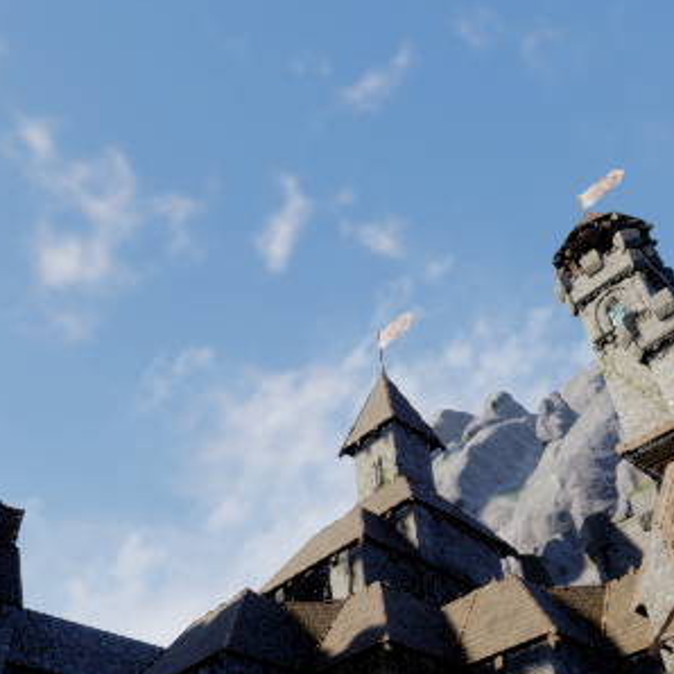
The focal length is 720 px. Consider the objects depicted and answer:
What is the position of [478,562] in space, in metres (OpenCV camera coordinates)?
(6.14, 9.93, 30.43)

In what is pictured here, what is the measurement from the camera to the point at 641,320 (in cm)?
4689

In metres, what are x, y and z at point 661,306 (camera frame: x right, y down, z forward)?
(19.74, -1.42, 45.52)

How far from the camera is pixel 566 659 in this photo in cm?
1833

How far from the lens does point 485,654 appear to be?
18.9 m

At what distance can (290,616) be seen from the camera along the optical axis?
22025mm

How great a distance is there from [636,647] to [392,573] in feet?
30.6

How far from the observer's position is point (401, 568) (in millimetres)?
26479

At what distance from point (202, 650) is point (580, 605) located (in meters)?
11.7

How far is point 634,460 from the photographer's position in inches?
1781

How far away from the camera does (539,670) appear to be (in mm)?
17908

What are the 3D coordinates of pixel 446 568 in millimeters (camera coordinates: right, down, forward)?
(4407, 9456, 28082)

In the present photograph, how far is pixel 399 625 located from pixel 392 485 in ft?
44.9

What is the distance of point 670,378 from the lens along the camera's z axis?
4346 cm

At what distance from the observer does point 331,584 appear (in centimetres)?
2565

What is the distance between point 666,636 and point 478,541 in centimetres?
1525
